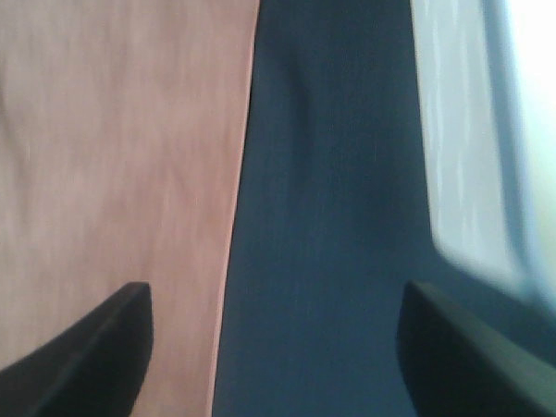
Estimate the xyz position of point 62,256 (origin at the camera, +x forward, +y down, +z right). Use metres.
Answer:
(0.390, 0.040, -0.180)

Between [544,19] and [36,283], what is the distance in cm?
47.4

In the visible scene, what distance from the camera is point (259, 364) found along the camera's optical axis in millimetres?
386

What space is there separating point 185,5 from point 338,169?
0.614ft

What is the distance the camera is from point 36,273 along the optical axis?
0.391 m

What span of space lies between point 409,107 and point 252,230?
16.4 centimetres

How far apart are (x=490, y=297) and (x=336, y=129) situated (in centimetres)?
18.2

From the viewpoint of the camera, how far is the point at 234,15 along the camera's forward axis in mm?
383

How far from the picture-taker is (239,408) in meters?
0.387

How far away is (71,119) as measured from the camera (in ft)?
1.274

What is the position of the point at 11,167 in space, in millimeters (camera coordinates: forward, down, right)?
(391, -34, -224)

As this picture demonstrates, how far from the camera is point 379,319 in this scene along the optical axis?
0.380 metres

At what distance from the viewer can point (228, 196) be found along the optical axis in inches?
15.14

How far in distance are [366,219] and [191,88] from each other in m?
0.182

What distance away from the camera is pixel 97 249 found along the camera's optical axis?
1.275 feet

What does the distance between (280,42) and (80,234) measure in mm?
232

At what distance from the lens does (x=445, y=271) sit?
0.377 m

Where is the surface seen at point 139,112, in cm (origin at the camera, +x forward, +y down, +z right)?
(38.6, -8.1, -11.6)
